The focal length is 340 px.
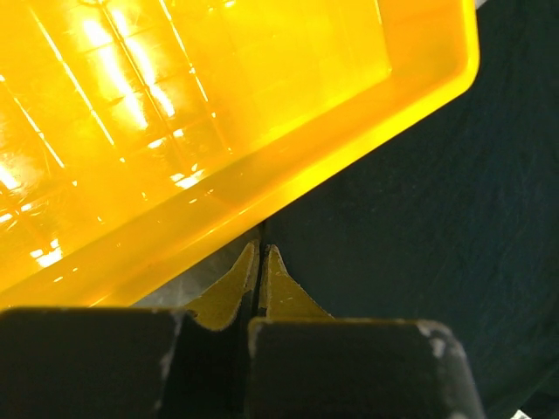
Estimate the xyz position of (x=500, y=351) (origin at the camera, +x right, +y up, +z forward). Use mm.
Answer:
(309, -194, 469)

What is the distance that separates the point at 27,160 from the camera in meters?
0.160

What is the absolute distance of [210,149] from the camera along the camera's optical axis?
0.203 m

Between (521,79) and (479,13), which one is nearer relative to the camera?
(479,13)

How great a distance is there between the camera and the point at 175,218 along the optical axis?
0.176 metres

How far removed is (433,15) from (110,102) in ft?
0.652

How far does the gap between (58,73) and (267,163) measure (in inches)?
4.39

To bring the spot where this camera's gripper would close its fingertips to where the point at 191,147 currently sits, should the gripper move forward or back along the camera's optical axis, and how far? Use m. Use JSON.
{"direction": "forward", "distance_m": 0.048}

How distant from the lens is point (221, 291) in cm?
9.1

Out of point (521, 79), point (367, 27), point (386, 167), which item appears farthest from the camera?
point (521, 79)

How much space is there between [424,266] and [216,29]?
280 mm

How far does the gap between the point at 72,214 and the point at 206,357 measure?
0.522 ft

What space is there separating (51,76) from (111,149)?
4.1 centimetres

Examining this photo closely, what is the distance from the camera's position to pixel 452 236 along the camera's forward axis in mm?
350

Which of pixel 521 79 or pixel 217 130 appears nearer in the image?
pixel 217 130

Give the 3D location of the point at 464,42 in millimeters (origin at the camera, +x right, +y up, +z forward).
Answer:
(114, 104, 207)

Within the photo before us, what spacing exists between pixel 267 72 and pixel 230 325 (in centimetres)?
18.0

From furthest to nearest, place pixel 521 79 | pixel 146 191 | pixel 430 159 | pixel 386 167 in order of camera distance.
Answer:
1. pixel 521 79
2. pixel 430 159
3. pixel 386 167
4. pixel 146 191

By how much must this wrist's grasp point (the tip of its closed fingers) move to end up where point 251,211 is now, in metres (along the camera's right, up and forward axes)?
(-0.006, 0.018, 0.012)

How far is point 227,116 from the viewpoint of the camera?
20.3 centimetres

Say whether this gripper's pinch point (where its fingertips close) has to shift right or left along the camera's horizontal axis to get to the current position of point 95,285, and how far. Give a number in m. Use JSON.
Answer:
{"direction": "left", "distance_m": 0.071}

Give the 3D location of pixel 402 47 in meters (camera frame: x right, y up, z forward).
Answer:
(0.088, 0.116, 0.239)

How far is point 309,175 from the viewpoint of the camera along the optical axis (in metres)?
0.174

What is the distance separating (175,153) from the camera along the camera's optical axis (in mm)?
193

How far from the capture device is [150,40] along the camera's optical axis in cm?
17.4

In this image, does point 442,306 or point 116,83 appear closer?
point 116,83

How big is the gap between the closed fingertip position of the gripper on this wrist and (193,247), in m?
0.031
